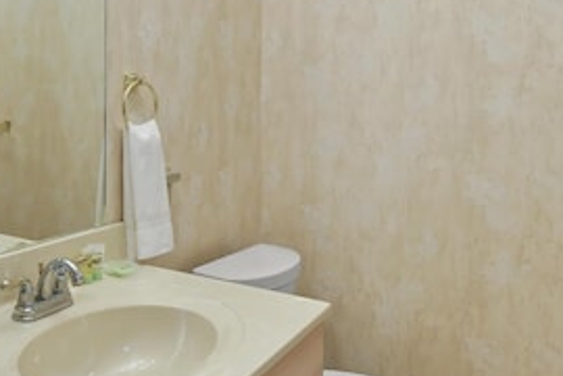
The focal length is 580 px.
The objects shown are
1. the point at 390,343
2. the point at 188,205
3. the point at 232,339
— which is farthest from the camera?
the point at 390,343

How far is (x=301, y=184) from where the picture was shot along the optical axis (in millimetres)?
2234

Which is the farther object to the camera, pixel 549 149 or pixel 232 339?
pixel 549 149

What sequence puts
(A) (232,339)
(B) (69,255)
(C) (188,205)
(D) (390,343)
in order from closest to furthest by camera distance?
(A) (232,339) < (B) (69,255) < (C) (188,205) < (D) (390,343)

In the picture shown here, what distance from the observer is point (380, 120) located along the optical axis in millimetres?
2114

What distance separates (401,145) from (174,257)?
862 mm

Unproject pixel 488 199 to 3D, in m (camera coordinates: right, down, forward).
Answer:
(0.61, 0.02, 2.04)

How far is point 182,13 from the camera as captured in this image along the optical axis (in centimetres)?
171

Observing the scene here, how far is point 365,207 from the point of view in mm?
2168

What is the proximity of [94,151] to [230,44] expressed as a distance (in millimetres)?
772

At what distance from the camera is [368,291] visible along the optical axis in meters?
2.20

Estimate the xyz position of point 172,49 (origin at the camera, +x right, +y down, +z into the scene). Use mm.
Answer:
(-326, -411, 1669)

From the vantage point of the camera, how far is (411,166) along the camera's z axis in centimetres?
210

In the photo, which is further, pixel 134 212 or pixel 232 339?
pixel 134 212

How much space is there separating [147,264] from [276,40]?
3.33 feet

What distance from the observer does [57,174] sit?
131cm

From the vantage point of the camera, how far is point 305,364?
126cm

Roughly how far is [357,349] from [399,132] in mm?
771

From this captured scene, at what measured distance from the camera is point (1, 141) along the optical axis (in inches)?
45.1

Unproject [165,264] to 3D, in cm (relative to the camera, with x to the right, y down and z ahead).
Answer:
(-35, 22, 173)

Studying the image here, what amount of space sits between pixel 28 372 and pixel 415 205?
4.74ft

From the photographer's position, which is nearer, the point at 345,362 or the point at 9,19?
the point at 9,19

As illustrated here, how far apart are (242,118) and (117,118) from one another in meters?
0.71
